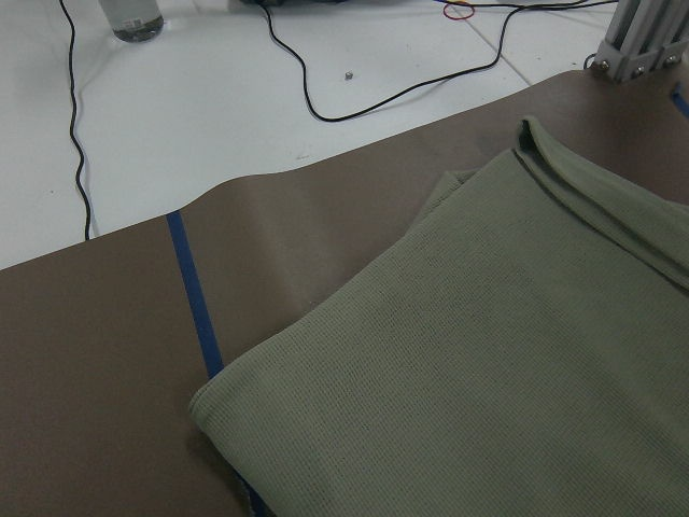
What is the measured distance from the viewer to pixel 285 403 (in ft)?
0.935

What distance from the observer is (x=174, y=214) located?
370mm

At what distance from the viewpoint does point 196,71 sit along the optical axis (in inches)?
25.22

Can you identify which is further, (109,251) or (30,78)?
(30,78)

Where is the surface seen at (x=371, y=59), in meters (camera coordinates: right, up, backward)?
(0.034, 0.254, -0.630)

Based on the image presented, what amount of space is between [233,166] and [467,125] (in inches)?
10.27

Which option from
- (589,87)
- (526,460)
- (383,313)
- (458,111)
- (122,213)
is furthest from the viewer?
(458,111)

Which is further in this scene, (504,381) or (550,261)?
(550,261)

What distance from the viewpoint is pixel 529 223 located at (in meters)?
0.343

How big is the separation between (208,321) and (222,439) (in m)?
0.076

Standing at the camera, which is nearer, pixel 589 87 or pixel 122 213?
pixel 589 87

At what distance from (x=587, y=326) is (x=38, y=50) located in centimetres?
77.2

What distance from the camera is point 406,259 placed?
33.4 cm

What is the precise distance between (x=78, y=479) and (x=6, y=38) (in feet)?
2.348

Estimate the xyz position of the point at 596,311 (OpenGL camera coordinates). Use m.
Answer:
(0.153, -0.031, -0.304)

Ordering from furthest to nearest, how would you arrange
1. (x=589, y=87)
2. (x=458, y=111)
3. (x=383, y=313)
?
(x=458, y=111) > (x=589, y=87) > (x=383, y=313)

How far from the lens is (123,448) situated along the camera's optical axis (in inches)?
10.97

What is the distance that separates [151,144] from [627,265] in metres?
0.492

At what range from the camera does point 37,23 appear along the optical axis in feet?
2.408

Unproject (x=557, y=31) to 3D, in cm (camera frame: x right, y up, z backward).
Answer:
(27.0, 29.2, -63.6)

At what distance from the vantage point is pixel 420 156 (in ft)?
1.266

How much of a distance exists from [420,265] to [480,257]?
0.040 metres

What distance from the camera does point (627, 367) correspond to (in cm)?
28.3
